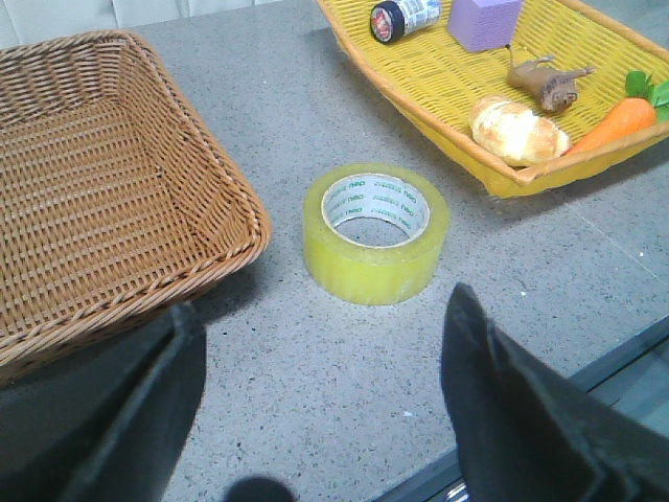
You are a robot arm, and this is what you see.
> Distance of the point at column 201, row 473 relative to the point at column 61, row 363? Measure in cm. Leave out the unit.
12.0
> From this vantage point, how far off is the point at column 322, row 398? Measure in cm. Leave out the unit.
32.8
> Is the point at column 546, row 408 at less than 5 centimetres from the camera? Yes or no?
no
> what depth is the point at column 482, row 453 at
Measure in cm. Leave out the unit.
9.3
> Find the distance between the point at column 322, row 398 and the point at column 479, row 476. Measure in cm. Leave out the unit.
24.6
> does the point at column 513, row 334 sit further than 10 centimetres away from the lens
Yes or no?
yes
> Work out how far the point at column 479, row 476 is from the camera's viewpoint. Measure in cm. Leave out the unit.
9.4
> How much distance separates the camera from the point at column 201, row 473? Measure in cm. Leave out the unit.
29.4
